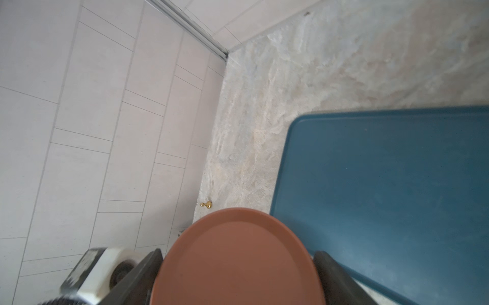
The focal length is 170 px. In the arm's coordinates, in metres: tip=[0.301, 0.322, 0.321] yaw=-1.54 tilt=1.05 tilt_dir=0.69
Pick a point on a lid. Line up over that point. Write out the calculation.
Lid: pixel (238, 258)
Spot straight below the gripper: (237, 259)
Offset right in the image: about 0.008 m
Offset up in the image: about 0.003 m
Image right, in the arm's axes = (cos(yaw), sin(yaw)) = (cos(-1.54), sin(-1.54)) = (0.031, -1.000)
Image up, in the arm's axes = (-sin(yaw), cos(yaw)) = (1.000, 0.031)
Move = offset right * image right + offset up * image up = 0.008 * (0.031, -1.000) + 0.003 * (1.000, 0.031) = (0.003, -0.008) m
Goal = tip + move = (0.301, 0.322) + (0.003, -0.008) = (0.304, 0.314) m
Distance to move = sqrt(0.003^2 + (-0.008)^2) = 0.009 m
Lined up to begin with (within 0.02 m)? 0.009 < 0.02, so yes
